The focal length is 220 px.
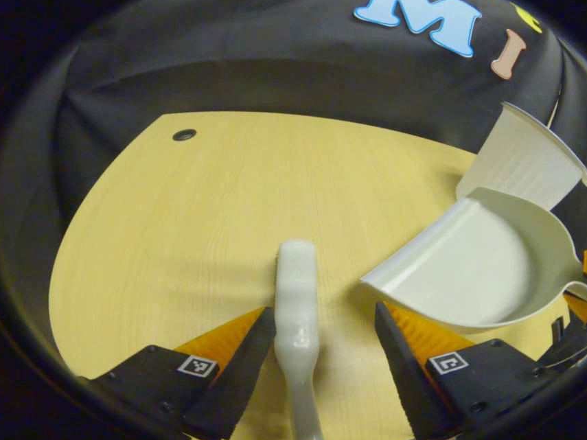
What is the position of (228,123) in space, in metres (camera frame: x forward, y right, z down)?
(0.425, -0.148, -0.235)

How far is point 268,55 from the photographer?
1.145ft

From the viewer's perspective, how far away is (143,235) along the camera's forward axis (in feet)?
0.760

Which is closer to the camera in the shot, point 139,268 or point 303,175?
point 139,268

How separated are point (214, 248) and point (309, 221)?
118mm

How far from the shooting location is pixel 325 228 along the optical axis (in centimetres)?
25.9

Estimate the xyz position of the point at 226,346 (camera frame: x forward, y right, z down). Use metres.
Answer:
(0.090, -0.036, 0.072)

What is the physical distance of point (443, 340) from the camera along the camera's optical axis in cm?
7.3

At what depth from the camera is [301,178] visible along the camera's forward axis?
317 mm

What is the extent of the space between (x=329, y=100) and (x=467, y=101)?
38.7cm

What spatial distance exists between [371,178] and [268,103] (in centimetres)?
33.1

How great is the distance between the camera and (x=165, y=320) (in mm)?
172

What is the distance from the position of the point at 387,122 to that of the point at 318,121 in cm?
18.3

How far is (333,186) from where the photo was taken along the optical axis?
310 millimetres

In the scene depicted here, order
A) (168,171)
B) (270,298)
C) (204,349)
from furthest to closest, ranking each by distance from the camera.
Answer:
(168,171) → (270,298) → (204,349)

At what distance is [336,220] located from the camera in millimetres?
269

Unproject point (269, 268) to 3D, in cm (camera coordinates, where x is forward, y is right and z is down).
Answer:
(22.1, -2.6, 5.7)

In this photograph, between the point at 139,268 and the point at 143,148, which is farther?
the point at 143,148

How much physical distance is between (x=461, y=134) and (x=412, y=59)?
0.301m

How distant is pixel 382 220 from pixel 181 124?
1.594 ft

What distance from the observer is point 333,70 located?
37.2 centimetres

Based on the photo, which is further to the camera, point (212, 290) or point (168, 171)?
point (168, 171)

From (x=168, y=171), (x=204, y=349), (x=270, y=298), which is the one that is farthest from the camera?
(x=168, y=171)
